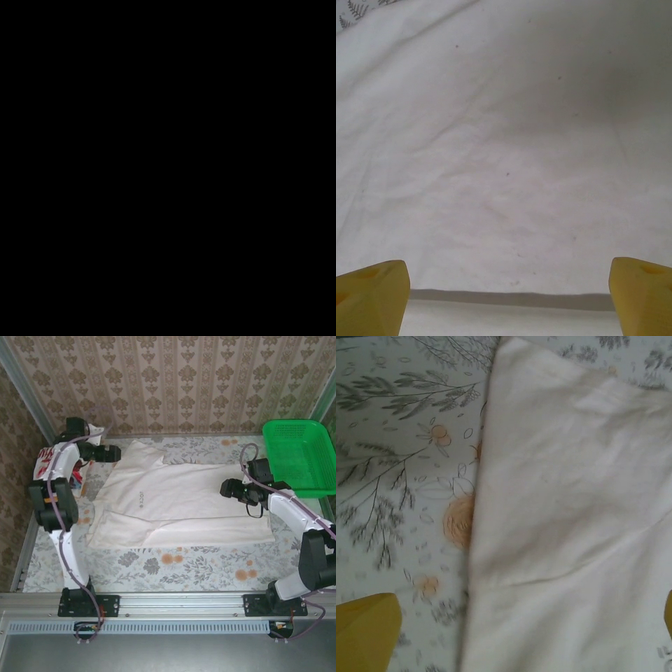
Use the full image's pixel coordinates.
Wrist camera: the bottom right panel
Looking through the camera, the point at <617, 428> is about 9.4 inches away.
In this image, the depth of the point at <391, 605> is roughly 3.7 inches.
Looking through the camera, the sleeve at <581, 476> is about 8.8 inches away.
